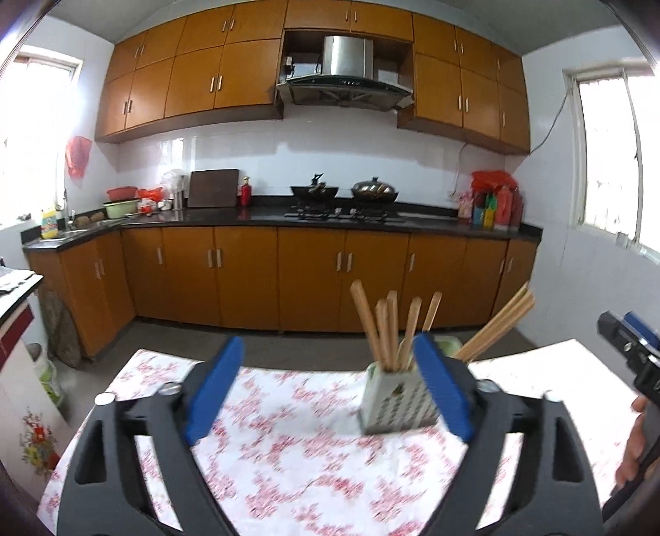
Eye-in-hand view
Question: How far into the scene is the point at <459, 332>, counting from the camera? Use a full sentence.
Answer: The estimated depth of the point at <459, 332> from the camera is 1.68 m.

Question: The point at <128, 254> or the point at <182, 133>, farther from camera? Use a full sentence.
Answer: Of the point at <128, 254> and the point at <182, 133>, the more remote from the camera is the point at <182, 133>.

Question: I'd like to know how much farther the point at <365, 260> is than the point at <390, 414> from where the camera is. Use a full sentence.
Answer: The range offset of the point at <365, 260> beyond the point at <390, 414> is 1.15 m.

Question: Tell me how far into the scene the point at <135, 275> sits, measured from the camera. Answer in a sentence.
Answer: The distance from the camera to the point at <135, 275> comes out to 1.38 m.

Question: Could you work out the distance between the point at <501, 288> and the point at <128, 254>? Use a full sentence.
Answer: The Euclidean distance from the point at <501, 288> to the point at <128, 254> measures 2.67 m.

